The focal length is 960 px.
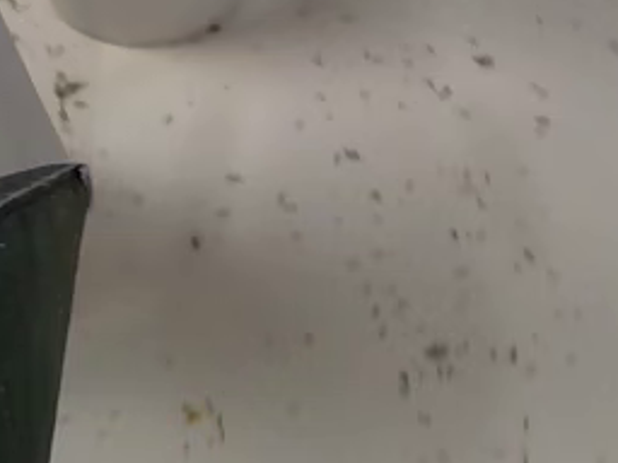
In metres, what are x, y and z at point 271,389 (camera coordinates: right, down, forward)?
(-0.010, 0.041, 0.261)

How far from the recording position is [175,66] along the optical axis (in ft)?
1.061

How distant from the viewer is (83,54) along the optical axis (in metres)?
0.323

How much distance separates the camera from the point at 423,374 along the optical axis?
0.267m

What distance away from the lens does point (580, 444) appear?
26.0 cm

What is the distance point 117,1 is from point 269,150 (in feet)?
0.231

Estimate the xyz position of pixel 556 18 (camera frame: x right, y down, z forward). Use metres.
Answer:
(0.094, -0.081, 0.355)

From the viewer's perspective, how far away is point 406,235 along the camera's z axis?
29.3 cm

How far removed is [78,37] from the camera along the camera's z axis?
1.072ft

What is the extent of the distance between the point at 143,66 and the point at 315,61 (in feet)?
0.195

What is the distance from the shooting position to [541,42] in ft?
1.139

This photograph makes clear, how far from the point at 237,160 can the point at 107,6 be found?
68 millimetres

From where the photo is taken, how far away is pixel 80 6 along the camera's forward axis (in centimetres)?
31.3

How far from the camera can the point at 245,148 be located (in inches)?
12.04

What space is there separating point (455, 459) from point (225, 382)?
2.47 inches

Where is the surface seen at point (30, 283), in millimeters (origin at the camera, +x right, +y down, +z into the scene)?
(-24, 4, 84)
